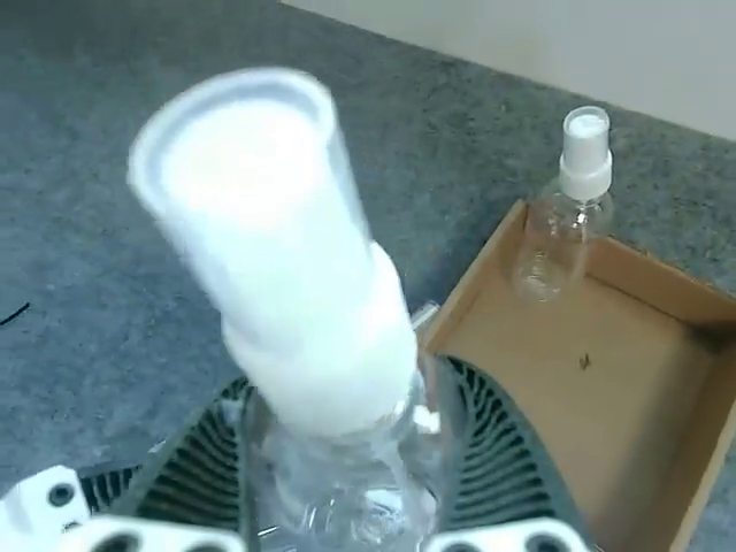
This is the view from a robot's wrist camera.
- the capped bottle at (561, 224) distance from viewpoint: 10.6 in.
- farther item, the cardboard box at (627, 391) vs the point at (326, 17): The point at (326, 17).
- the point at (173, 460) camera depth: 3.3 in.
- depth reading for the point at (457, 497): 3.3 in.
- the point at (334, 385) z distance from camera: 3.2 in.
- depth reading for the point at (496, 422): 3.8 in.
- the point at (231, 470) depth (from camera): 3.4 in.
